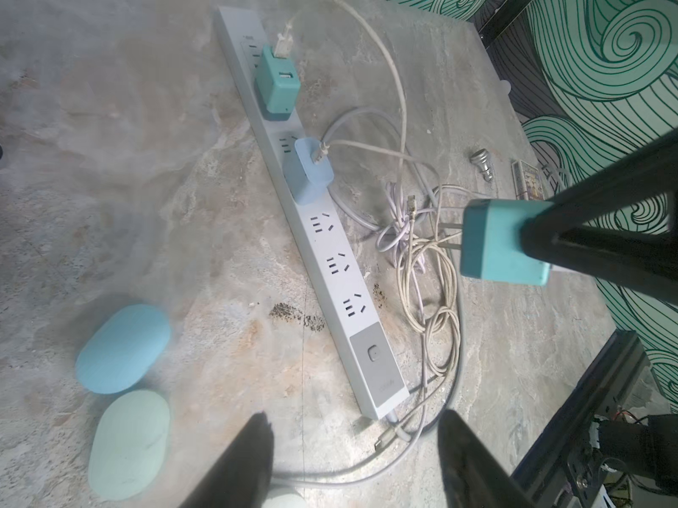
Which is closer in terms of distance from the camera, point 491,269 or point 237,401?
point 491,269

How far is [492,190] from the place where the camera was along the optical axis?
0.493 metres

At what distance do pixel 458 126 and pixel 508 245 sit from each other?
1.409 ft

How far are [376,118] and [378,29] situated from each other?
0.177m

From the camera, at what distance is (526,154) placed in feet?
1.924

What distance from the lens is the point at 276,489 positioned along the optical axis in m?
0.234

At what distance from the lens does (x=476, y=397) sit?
0.351 metres

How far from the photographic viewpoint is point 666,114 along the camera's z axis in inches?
19.55

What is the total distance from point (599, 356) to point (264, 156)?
653 mm

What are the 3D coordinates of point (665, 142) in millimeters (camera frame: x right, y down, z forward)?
(121, -39, 100)

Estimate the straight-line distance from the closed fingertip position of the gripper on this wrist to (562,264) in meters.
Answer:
0.118

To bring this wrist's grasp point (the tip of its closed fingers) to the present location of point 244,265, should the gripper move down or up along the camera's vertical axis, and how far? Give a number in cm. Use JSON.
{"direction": "up", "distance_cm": 4.2}

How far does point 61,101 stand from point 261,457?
329 mm

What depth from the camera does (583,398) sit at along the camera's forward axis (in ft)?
1.436

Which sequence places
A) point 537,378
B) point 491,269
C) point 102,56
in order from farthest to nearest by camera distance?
point 537,378 > point 102,56 > point 491,269

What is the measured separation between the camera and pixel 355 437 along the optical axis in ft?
0.902

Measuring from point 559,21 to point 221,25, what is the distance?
2.299 ft

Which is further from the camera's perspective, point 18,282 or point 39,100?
point 39,100

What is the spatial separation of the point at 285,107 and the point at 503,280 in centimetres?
24.3

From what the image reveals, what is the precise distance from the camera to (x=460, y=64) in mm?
570

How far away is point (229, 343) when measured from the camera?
254 mm

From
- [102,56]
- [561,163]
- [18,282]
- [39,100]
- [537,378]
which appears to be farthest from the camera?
[561,163]

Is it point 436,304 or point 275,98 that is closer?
point 275,98

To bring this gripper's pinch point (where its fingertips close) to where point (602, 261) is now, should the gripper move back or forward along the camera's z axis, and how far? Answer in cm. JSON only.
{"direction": "forward", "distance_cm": 2.5}

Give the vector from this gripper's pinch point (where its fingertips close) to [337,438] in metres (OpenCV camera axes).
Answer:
(-0.005, 0.112, 0.174)

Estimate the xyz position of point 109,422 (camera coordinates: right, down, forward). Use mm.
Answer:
(-154, 106, 197)

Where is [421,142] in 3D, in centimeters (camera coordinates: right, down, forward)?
(13.1, -16.3, 44.4)
